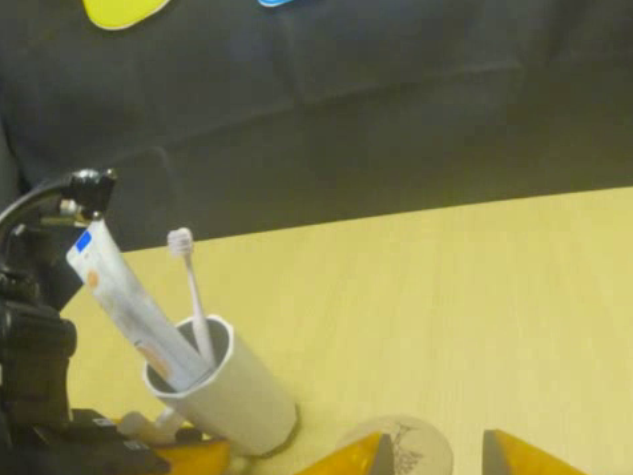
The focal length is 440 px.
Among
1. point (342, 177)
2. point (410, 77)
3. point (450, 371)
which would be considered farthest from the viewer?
point (342, 177)

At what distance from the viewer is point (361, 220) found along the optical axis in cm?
61.3

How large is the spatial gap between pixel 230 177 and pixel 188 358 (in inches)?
20.37

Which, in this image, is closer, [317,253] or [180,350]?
[180,350]

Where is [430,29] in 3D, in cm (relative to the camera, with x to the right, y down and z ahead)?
(12.2, -29.6, 46.3)

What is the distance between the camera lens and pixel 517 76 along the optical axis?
17.50 inches

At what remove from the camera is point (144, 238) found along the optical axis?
0.884 m

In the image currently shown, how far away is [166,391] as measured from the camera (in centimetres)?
26.5

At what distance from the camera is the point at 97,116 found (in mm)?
759

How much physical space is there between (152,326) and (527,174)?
0.488m

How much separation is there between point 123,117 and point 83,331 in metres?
0.438

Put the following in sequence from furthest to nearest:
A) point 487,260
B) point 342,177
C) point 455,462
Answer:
point 342,177 > point 487,260 > point 455,462

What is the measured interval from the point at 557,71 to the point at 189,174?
62.5 centimetres

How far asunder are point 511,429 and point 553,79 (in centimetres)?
44.4

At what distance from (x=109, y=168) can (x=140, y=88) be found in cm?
20.8

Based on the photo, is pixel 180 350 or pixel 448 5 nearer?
pixel 180 350

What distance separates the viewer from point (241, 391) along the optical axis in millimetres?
263

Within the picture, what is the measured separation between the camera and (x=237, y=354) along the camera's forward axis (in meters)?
0.269

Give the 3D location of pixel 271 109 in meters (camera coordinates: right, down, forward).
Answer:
(-0.078, -0.220, 0.635)

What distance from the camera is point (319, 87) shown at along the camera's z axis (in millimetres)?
580

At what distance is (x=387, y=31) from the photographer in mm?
490

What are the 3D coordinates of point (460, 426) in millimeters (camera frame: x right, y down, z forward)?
(94, 152, 261)

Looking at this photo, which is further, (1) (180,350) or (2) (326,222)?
(2) (326,222)
